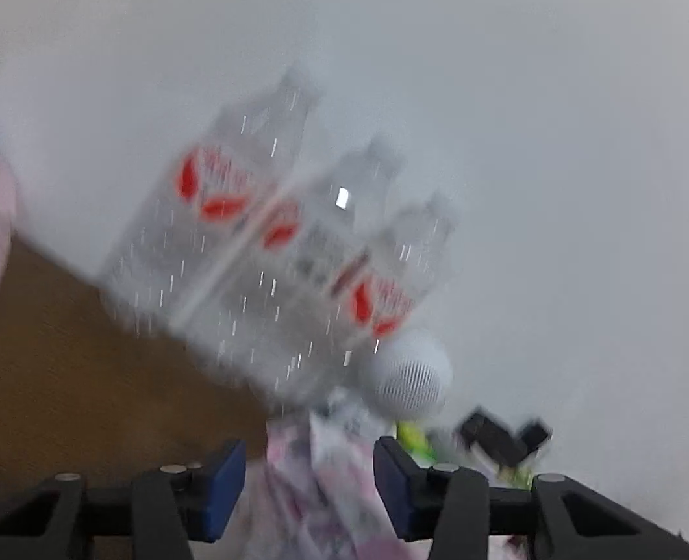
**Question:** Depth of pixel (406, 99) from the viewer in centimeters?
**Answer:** Close to 38.2 cm.

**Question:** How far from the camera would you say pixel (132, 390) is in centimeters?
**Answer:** Maybe 25.2 cm.

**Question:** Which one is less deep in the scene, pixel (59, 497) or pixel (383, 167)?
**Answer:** Looks like pixel (59, 497).

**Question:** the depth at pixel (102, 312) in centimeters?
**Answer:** That's 29.5 cm.

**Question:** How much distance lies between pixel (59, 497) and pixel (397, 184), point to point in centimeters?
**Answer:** 35.4 cm

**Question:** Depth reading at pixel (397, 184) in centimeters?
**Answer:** Roughly 39.3 cm from the viewpoint.

